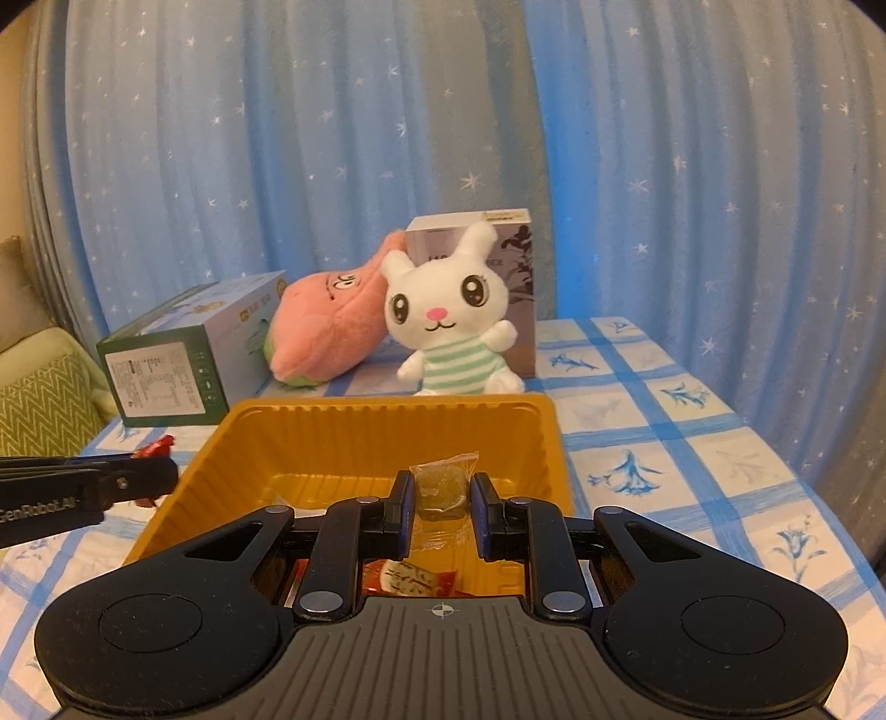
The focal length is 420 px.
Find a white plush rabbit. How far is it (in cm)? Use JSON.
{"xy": [444, 308], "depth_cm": 38.0}
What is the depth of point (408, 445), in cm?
33.4
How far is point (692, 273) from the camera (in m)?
0.570
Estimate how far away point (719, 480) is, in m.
0.294
